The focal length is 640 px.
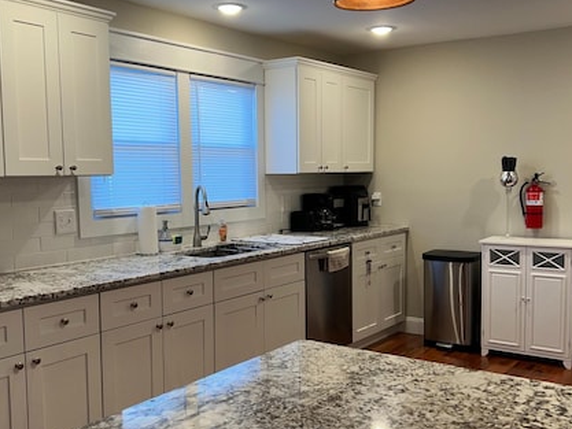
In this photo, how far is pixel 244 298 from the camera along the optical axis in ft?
12.3

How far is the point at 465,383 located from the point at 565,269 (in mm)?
3291

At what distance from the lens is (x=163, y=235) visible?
4045 mm

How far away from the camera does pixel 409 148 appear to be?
553cm

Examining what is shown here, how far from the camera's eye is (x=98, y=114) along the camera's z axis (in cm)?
328

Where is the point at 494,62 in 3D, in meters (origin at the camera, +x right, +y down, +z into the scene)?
(1.65, -1.20, 5.07)

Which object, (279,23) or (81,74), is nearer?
(81,74)

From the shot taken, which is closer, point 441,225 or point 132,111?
point 132,111

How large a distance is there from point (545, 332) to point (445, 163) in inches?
61.9

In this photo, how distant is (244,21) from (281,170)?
1.13 meters

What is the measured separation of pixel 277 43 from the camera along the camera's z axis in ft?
16.6

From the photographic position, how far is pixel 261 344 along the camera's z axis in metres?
3.90

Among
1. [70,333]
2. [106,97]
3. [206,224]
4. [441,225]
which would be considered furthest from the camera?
[441,225]

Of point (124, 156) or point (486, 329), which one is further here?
point (486, 329)

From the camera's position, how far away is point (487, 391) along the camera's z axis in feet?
4.85

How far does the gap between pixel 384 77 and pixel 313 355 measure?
13.9ft

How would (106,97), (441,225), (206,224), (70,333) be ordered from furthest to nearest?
1. (441,225)
2. (206,224)
3. (106,97)
4. (70,333)

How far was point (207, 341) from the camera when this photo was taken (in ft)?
11.4

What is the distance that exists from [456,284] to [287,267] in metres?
1.58

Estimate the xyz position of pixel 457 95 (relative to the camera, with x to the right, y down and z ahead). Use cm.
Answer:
(140, -98, 525)

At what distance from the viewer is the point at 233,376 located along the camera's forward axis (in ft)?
5.32

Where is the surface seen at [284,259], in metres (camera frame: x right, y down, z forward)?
(-0.01, 0.29, 4.08)

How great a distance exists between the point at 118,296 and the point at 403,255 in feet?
10.2
